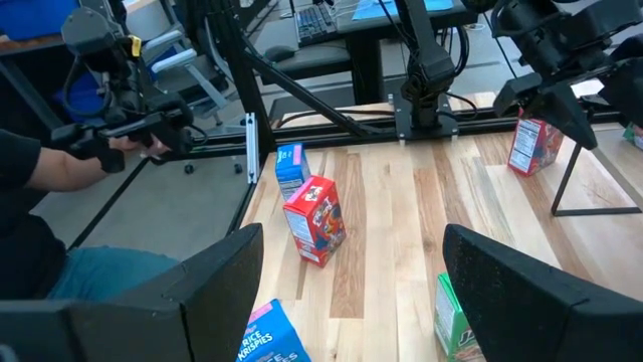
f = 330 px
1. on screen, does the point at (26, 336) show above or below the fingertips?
The point at (26, 336) appears below the fingertips in the picture.
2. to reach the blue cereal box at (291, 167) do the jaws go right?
no
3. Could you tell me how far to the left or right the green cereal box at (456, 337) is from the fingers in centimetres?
Around 12 cm to the right.
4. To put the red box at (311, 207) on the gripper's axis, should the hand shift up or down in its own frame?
In the end effector's frame, pointing straight at the red box at (311, 207) requires the gripper to move down.
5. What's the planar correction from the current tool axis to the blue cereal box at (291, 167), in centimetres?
The gripper should go 6 cm to the left and 10 cm down.
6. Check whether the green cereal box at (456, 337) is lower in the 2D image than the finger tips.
Yes.
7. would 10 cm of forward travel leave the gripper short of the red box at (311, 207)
yes
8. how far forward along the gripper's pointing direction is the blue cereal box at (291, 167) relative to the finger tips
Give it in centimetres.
Still 39 cm.
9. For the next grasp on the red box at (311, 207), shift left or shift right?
Confirmed: left.
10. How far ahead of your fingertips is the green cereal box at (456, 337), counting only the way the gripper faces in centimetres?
That'd be 16 cm.
